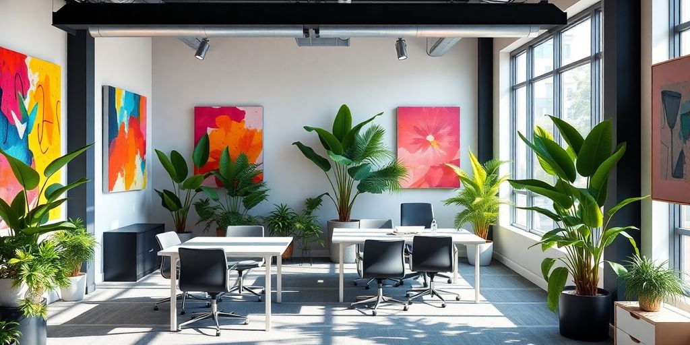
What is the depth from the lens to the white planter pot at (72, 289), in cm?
651.6
